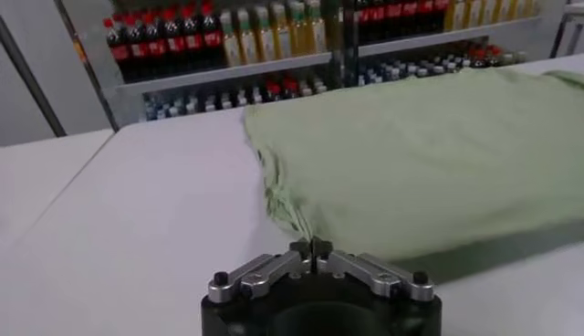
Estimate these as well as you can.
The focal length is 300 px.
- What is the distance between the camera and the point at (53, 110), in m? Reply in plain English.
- In camera coordinates, the point at (53, 110) has a depth of 1.752 meters.
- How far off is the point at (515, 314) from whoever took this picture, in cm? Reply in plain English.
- The estimated depth of the point at (515, 314) from the camera is 21.7 centimeters.
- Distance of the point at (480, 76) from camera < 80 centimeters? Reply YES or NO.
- YES
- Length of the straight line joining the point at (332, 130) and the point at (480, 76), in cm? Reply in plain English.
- The distance separating the point at (332, 130) and the point at (480, 76) is roughly 34.2 centimeters.
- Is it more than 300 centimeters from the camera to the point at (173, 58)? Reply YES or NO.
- NO
